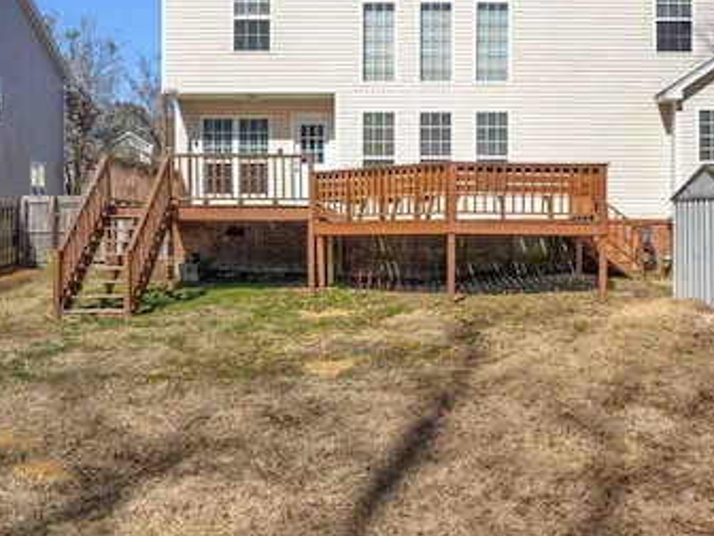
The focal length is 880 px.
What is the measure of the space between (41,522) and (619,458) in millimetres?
3444

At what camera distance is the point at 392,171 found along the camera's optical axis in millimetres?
13107

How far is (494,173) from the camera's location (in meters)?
12.7

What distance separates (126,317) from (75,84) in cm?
2896

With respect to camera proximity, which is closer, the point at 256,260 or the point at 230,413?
the point at 230,413

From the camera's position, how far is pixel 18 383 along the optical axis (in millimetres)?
8178

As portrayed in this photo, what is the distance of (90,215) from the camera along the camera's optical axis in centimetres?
1272

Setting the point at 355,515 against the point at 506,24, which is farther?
the point at 506,24

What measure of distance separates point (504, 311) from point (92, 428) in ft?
19.3

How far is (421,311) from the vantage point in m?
11.4

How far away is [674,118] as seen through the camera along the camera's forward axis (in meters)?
15.7

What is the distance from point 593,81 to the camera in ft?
53.0

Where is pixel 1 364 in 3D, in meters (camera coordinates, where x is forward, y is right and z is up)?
(9.02, -3.45, -0.94)

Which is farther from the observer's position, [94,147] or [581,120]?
[94,147]

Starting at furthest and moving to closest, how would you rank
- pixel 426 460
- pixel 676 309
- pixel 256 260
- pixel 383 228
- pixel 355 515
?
pixel 256 260 → pixel 383 228 → pixel 676 309 → pixel 426 460 → pixel 355 515

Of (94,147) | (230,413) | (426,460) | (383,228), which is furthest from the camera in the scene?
(94,147)

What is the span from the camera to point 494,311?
11.2 m

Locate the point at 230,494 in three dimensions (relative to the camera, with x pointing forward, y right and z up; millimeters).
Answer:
(5225, -723, -1316)

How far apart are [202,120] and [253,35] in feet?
6.31

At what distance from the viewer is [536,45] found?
16248mm

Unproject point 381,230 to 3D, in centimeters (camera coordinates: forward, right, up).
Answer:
(1323, 39, 56)

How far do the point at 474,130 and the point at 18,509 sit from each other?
1268 centimetres

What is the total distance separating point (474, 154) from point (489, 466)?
11513 millimetres
